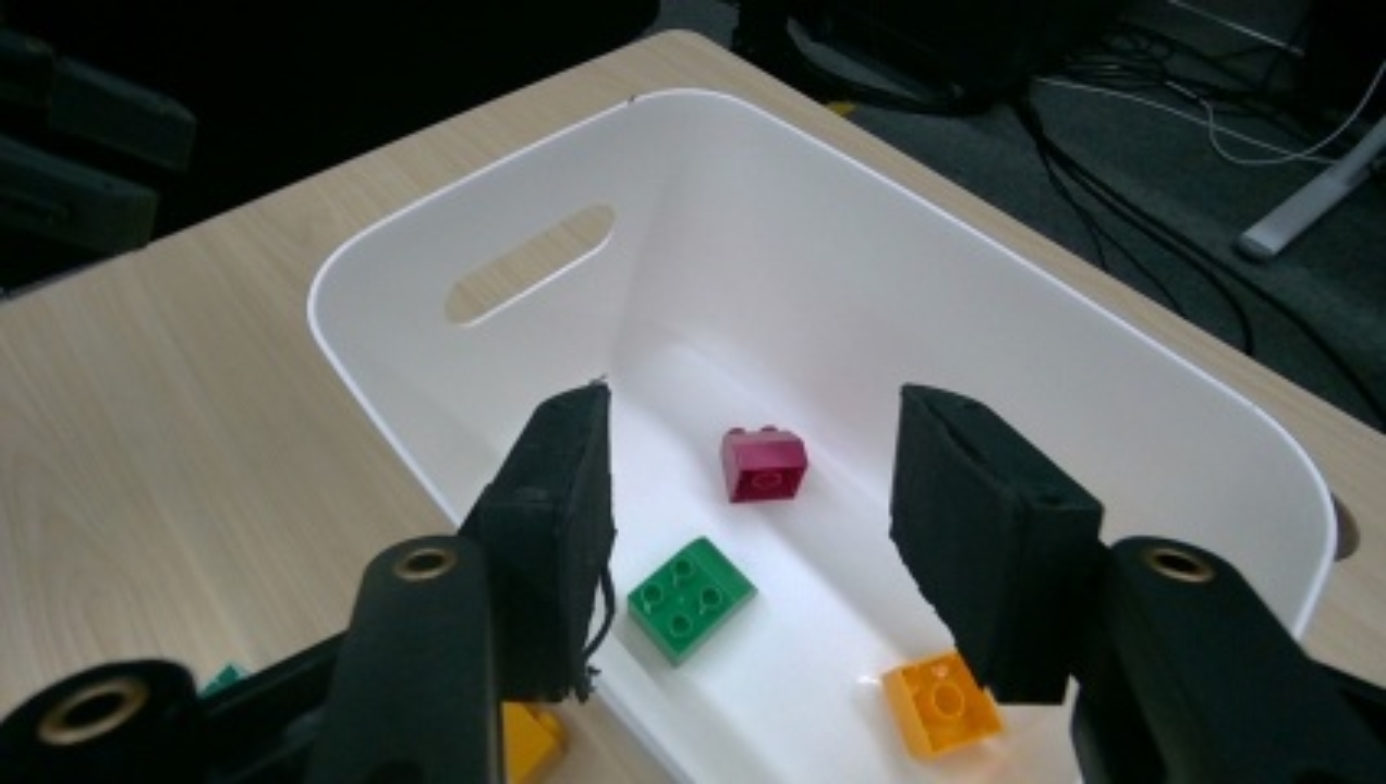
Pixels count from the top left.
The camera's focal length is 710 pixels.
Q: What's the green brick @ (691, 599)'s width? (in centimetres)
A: 4
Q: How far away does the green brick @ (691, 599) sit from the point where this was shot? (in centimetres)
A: 29
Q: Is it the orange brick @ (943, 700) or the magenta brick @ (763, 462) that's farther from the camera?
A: magenta brick
